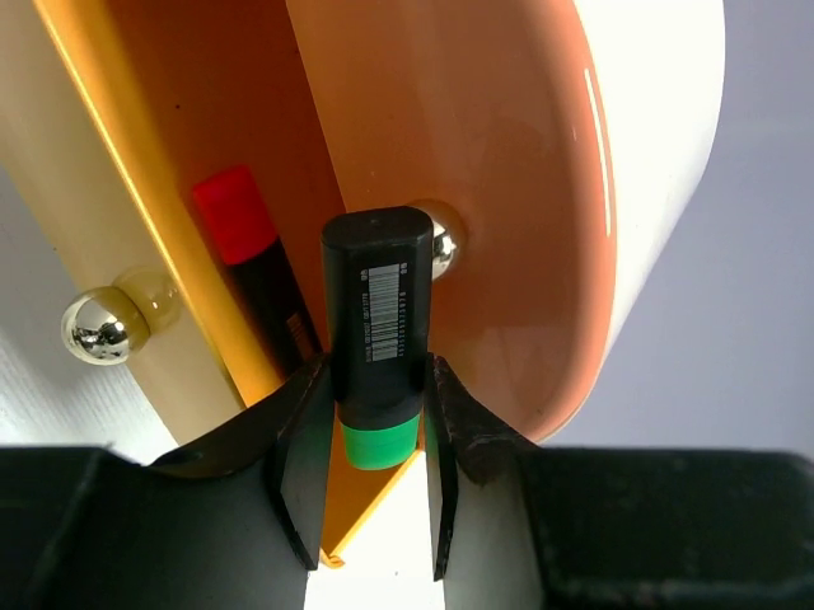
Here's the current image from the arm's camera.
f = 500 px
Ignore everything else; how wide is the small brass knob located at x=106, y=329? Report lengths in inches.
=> It's about 0.8 in across.
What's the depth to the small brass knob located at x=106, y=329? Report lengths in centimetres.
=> Somewhere near 14.1 cm.
